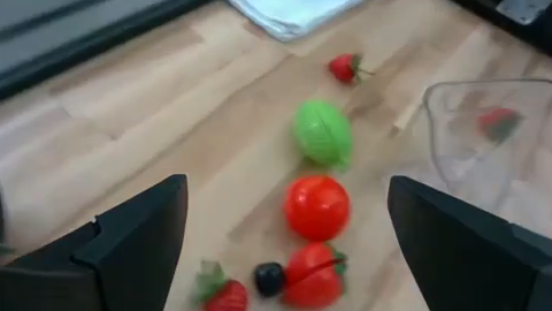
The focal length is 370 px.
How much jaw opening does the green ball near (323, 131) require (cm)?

5.2 cm

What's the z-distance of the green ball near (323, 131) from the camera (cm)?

32.8 cm

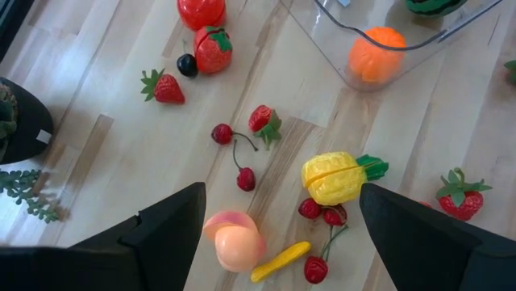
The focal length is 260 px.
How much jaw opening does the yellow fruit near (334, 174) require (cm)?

4.4 cm

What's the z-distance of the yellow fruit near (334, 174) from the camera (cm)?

22.7 cm

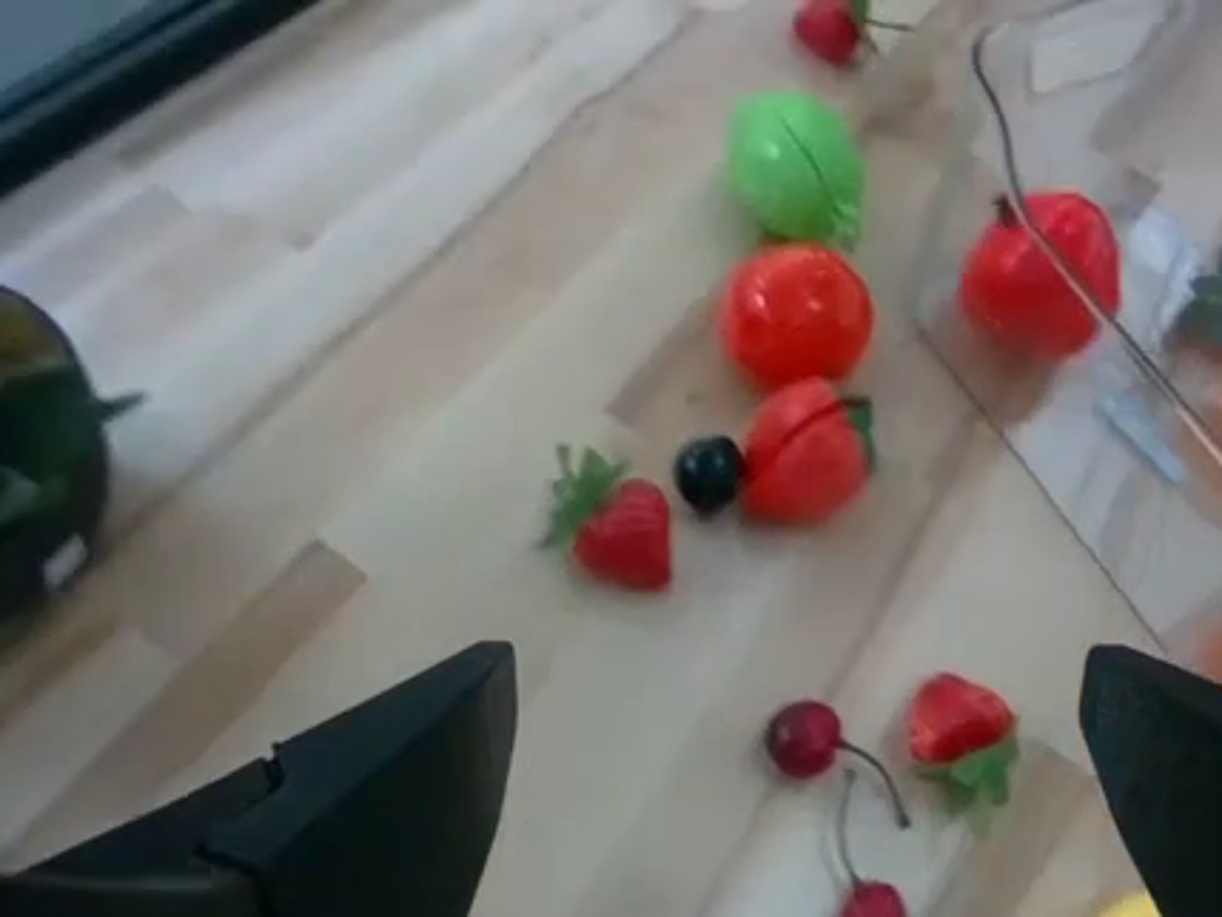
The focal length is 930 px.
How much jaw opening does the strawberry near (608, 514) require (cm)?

3.7 cm

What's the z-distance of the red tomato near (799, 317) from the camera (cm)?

31.4 cm

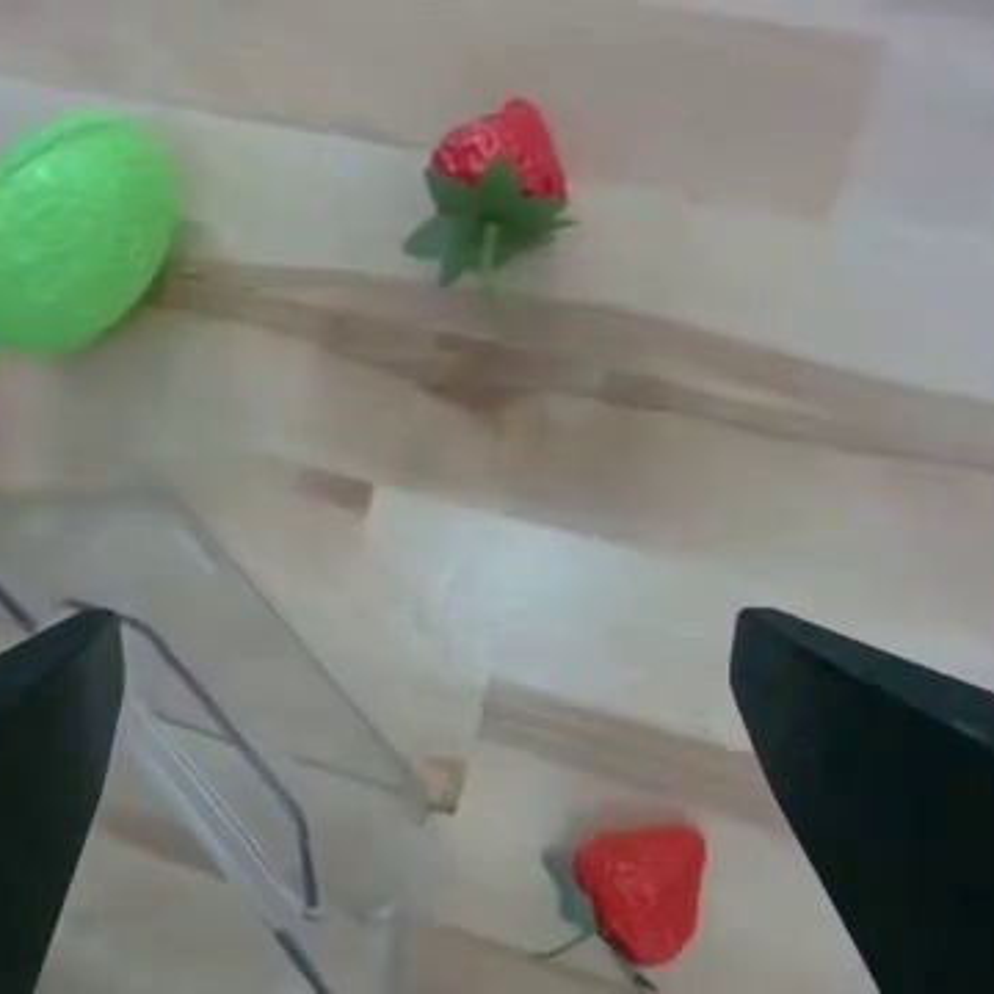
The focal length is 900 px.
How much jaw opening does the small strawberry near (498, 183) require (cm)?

3.4 cm

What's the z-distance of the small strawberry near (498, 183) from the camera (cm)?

20.2 cm

